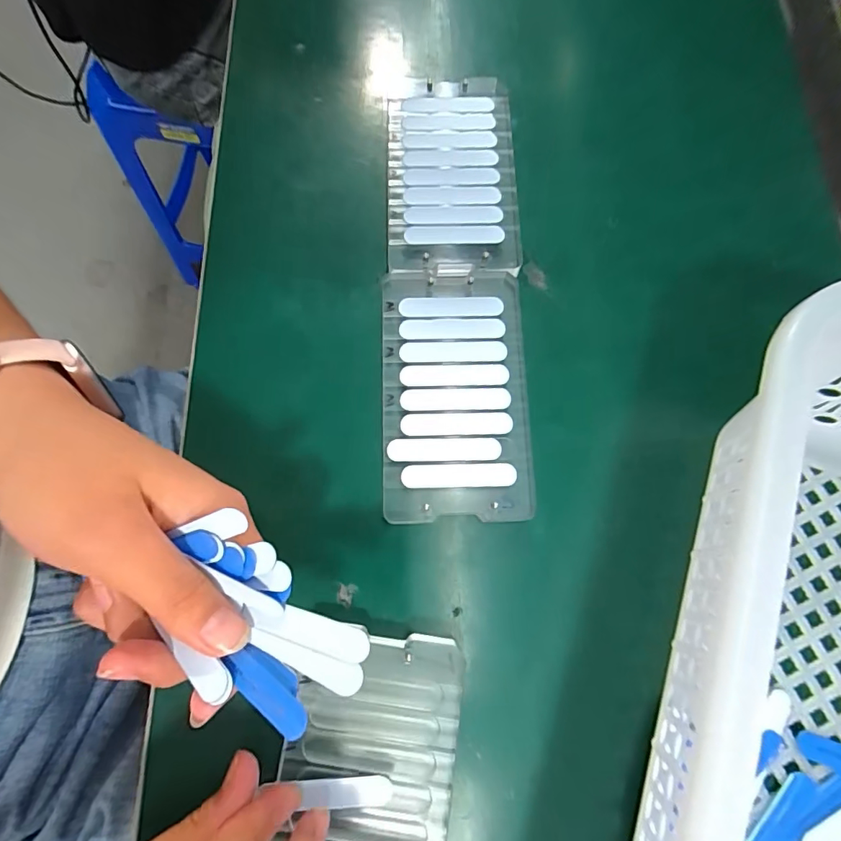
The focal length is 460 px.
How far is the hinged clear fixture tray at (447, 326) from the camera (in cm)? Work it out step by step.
Endpoints: (452, 83), (458, 516)
Real size ≈ 22.2 cm
Size in the image = √((458 - 452)² + (516 - 83)²) = 433 px
Depth = focal length × real size / size in the image = 460 × 22.2 / 433 = 23.6 cm
